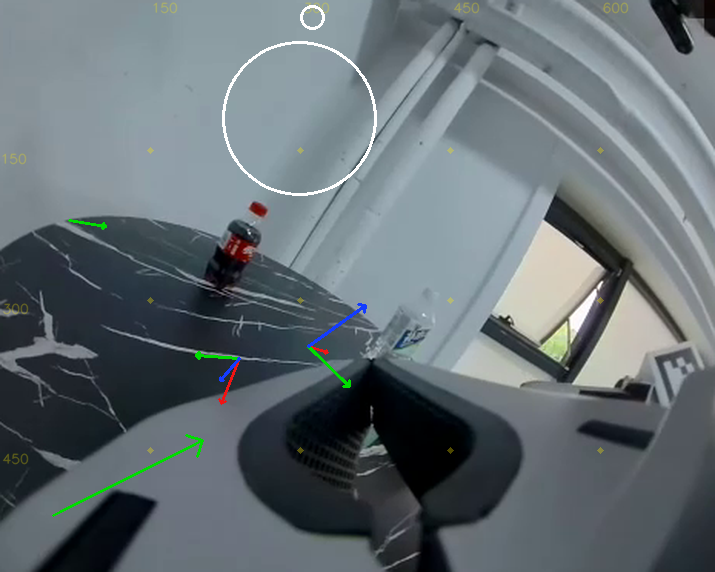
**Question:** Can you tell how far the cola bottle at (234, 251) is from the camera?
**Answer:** Approximately 34.8 cm.

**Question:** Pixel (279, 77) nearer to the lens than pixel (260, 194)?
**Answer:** Yes.

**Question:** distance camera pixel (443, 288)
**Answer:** Approximately 96.0 cm.

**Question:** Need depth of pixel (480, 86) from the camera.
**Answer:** Approximately 79.8 cm.

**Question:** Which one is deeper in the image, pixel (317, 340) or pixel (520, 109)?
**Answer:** Pixel (520, 109).

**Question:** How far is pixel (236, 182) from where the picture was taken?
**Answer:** Approximately 71.3 cm.

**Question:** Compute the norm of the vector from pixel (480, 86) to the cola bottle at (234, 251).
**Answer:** Approximately 130.1 cm.

